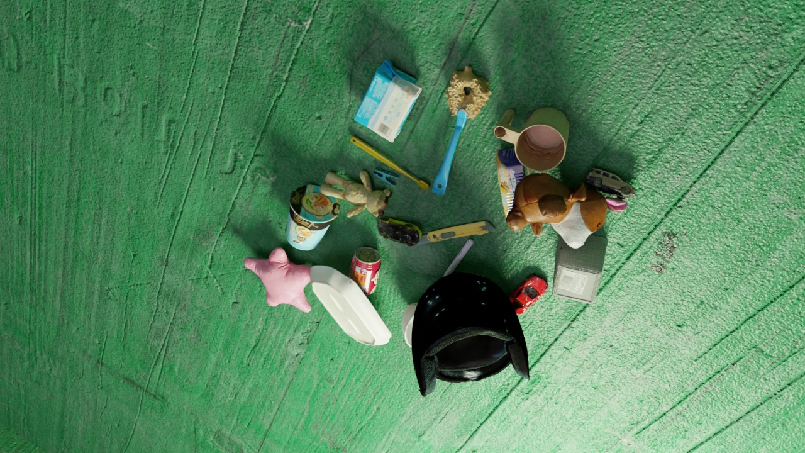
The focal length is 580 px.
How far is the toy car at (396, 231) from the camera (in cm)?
124.4
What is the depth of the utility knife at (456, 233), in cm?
122.1
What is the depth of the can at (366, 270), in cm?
130.8
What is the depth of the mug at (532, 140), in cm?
100.4
